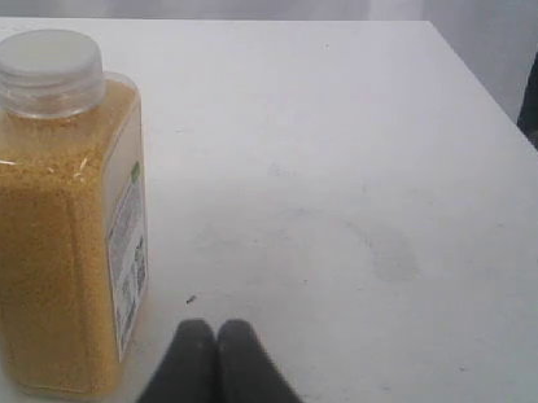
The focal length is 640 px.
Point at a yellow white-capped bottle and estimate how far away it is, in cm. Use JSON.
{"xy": [57, 230], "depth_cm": 24.1}
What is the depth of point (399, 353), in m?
0.332
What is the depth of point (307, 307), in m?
0.357
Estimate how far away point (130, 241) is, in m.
0.295
